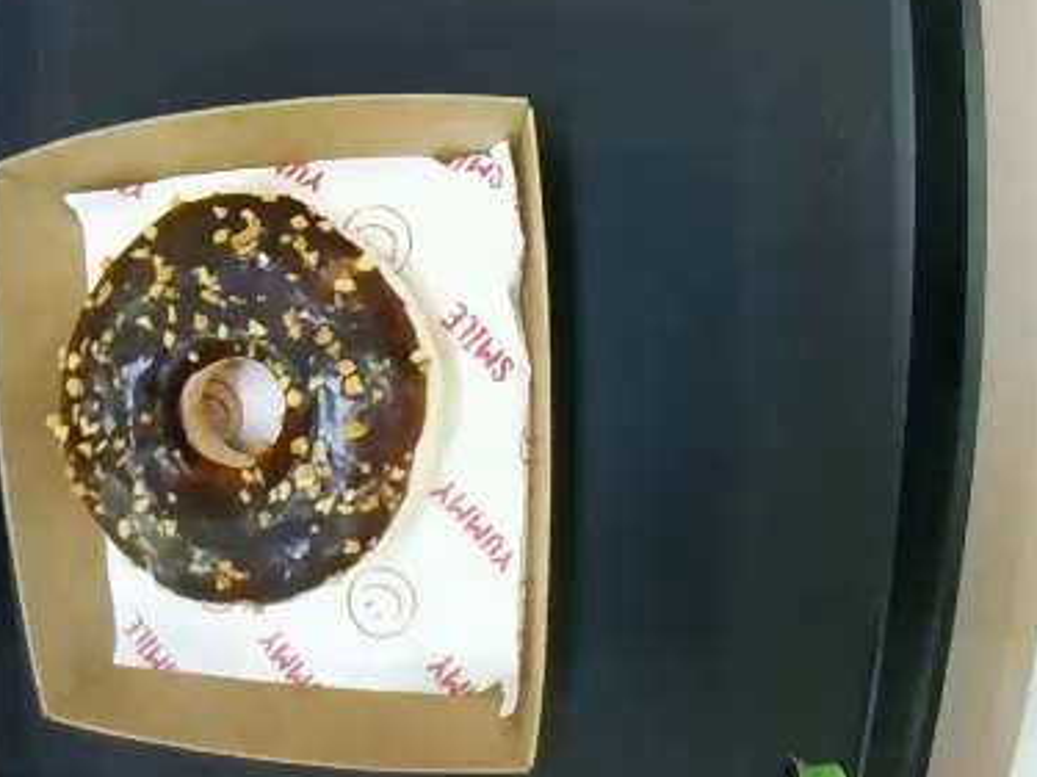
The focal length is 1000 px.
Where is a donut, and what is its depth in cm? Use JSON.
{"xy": [230, 277], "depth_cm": 21.8}
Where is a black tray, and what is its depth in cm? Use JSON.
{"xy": [728, 9], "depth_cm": 20.4}
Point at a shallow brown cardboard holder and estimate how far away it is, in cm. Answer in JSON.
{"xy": [302, 725], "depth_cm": 25.6}
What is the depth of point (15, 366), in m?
0.244
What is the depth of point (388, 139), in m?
0.218
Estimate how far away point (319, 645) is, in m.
0.260
